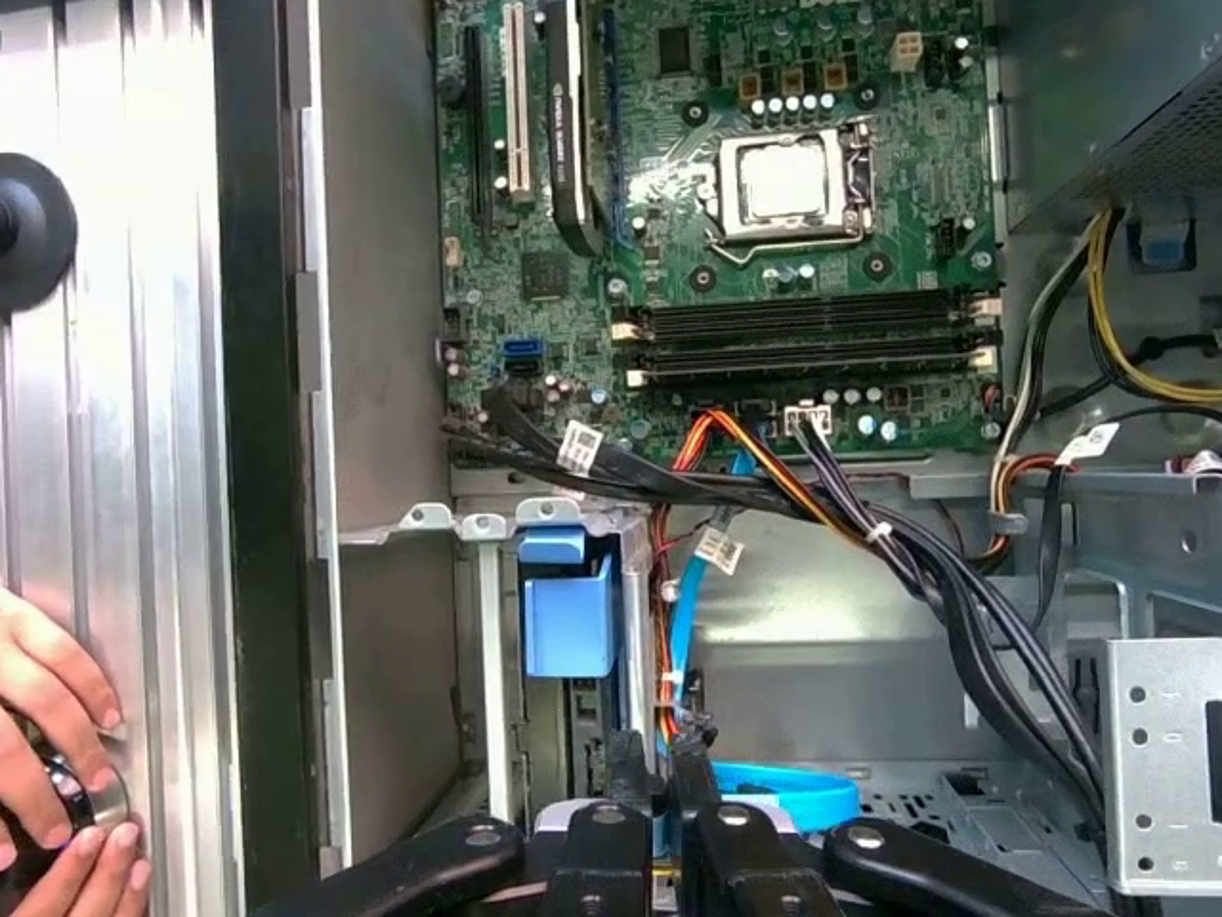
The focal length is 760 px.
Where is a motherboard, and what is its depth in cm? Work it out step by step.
Pixel: (715, 201)
Edges: (444, 231), (994, 224)
Apparent size = √((994 − 444)² + (231 − 224)²) = 550 px
Actual size ≈ 24.5 cm
Depth = focal length × actual size / apparent size = 760 × 24.5 / 550 = 33.9 cm
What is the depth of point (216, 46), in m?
0.196
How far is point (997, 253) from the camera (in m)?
0.330
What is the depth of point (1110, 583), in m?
0.242
